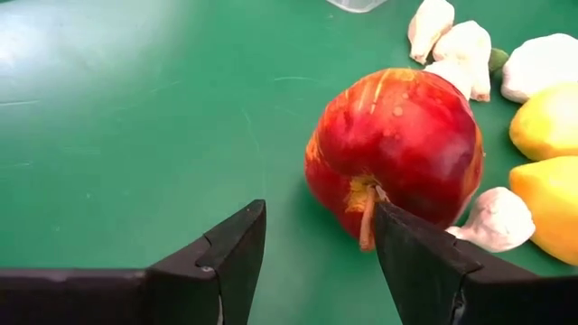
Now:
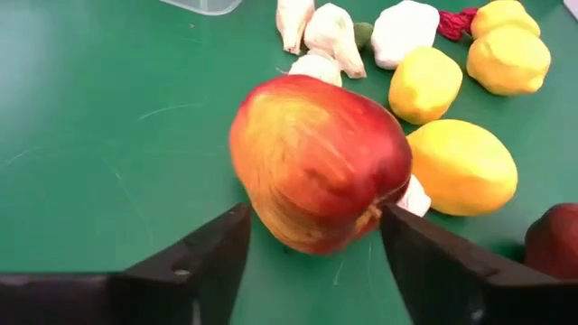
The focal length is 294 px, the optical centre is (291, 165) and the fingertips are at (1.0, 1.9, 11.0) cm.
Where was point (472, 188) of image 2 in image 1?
out of view
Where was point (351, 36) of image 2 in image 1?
[486, 58]
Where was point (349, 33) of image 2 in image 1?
[483, 55]
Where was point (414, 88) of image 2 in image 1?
[550, 121]
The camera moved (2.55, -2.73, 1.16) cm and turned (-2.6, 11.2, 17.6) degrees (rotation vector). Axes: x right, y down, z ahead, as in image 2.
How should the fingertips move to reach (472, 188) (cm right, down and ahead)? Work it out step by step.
Same point in image 1: out of view, so can't triangulate
Estimated depth: about 17.0 cm
Right of the camera = (x - centre x) * depth / focal length = (472 - 291) * 17.0 / 294 = 10.5 cm
Down from the camera = (y - centre y) * depth / focal length = (188 - 165) * 17.0 / 294 = 1.3 cm
From the fingertips = (right, down, depth) - fingertips = (10.5, 1.3, 17.0) - (1.0, 1.9, 11.0) = (9.5, -0.6, 6.0) cm
If I closed now, would that point be between the fingertips? no
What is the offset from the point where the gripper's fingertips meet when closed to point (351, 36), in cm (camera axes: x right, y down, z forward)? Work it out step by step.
Same point in image 1: (486, 58)
Lens distortion: small
Corrected for the turn = (486, 58) rotated by (2.6, -11.2, -17.6) degrees = (377, 11)
Shift in x = 377 - 351 = 26 px
Pixels from centre = 377 - 291 = 86 px
Depth = (focal length * move right - pixels from centre * move ahead) / shift = (294 * 2.55 - 86 * 1.16) / 26 = (749.7 - 99.76) / 26 = 649.94 / 26 = 25.0 cm
Right of the camera: about 5.2 cm
Down from the camera: about -11.1 cm
From the fingertips = (right, down, depth) - fingertips = (5.2, -11.1, 25.0) - (1.0, 1.9, 11.0) = (4.2, -13.0, 14.0) cm
If I closed now, would that point be between the fingertips? no
